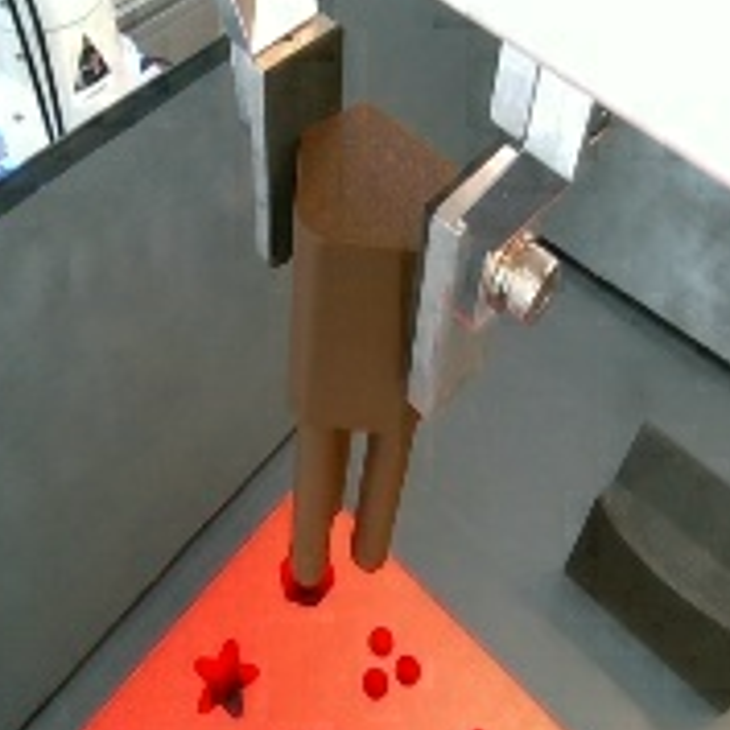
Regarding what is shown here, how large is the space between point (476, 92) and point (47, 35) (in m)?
0.393

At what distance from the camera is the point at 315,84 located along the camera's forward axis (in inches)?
5.70

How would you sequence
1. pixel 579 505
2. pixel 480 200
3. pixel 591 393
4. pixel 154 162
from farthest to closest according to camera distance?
pixel 591 393
pixel 579 505
pixel 154 162
pixel 480 200

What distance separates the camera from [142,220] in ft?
1.481

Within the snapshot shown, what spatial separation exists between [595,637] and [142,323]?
356 millimetres

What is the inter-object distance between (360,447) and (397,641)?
0.513ft

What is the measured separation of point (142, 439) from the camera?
44.3 cm

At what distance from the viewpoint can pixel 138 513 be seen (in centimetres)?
43.9

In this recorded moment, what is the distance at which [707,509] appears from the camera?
48.1 cm

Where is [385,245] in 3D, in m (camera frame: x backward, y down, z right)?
(-0.127, -0.017, 0.004)

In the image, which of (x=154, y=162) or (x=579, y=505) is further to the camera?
(x=579, y=505)

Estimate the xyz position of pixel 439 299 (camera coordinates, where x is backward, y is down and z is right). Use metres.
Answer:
(-0.119, -0.009, 0.013)

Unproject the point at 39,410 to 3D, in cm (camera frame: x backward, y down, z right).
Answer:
(-40.4, 2.2, -21.1)

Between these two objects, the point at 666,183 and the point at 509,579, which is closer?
the point at 509,579

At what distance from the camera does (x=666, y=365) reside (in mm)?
585

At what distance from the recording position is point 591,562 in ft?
1.470

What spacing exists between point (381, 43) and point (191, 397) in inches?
11.58

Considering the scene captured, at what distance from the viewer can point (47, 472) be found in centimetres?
40.5

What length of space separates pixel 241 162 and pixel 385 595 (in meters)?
0.268

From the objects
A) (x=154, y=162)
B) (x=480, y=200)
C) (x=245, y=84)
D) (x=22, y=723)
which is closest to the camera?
(x=480, y=200)

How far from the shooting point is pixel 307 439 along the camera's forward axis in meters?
0.171

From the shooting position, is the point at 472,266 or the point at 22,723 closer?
the point at 472,266

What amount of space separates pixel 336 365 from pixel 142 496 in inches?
13.52
